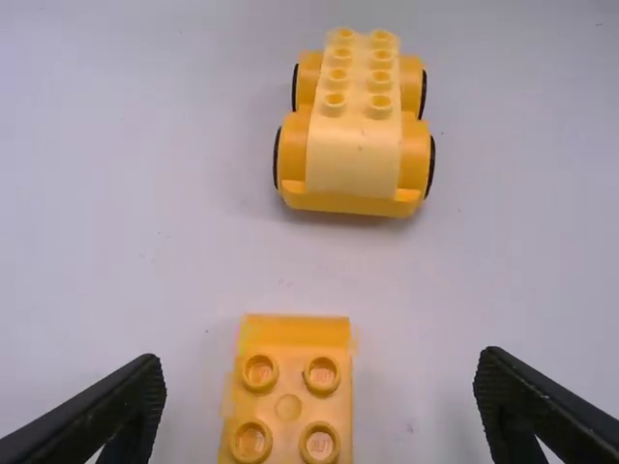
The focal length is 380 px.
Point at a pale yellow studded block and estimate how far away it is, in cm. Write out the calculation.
Position in the image: (355, 121)
Edge pixels: (311, 110), (400, 115)
Size in pixels = √((400 - 311)² + (115 - 110)²) = 89 px
Actual size ≈ 3.1 cm
Depth = focal length × actual size / size in pixels = 380 × 3.1 / 89 = 13.2 cm
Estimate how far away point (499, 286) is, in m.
0.136
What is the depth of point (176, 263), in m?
0.143
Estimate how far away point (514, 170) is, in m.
0.172
